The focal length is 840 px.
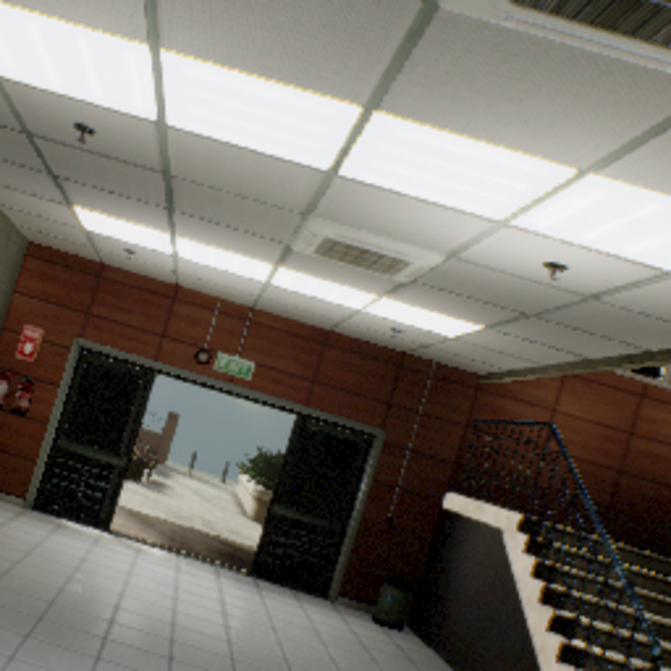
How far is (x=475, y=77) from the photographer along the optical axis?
340 centimetres

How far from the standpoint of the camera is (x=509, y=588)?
8.54 metres

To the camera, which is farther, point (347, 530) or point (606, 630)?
point (347, 530)

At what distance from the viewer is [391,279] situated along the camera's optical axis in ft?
23.4

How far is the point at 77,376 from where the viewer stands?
1052 centimetres

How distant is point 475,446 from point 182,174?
6.35 metres

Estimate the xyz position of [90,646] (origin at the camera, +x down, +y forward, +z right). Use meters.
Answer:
(2.18, 5.53, -1.72)

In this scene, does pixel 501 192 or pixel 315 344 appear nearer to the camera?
pixel 501 192

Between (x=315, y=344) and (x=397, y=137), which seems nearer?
(x=397, y=137)

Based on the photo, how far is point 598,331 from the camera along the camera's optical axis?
7066 mm

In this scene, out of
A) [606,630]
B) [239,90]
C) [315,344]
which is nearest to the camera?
[239,90]

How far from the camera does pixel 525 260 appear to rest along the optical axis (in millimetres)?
5645

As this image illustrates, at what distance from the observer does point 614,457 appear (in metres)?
11.4

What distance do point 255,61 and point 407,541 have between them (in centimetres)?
819

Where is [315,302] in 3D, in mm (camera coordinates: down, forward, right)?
(-325, 9163, -278)

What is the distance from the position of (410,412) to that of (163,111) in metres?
7.04

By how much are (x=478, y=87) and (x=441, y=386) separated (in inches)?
308

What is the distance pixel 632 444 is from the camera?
11449mm

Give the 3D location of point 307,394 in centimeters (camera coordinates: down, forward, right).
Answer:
(78, 1079, -42)

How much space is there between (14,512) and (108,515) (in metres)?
1.33

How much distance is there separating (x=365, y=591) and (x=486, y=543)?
6.50 feet

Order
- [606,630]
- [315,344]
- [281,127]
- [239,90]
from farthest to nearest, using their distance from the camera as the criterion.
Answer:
[315,344], [606,630], [281,127], [239,90]

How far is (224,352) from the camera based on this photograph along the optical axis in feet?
34.9
